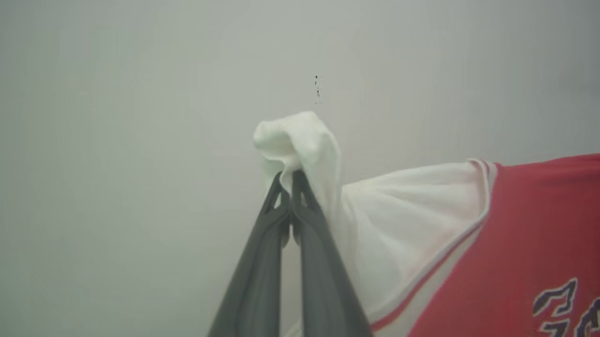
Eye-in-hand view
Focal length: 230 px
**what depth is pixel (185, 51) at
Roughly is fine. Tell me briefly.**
About 0.38 m from the camera.

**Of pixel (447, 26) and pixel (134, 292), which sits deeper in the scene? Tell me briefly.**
Looks like pixel (447, 26).

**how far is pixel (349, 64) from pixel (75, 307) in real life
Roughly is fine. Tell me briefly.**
roughly 0.67 m

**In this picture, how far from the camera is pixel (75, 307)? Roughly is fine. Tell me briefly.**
0.38 m or so.

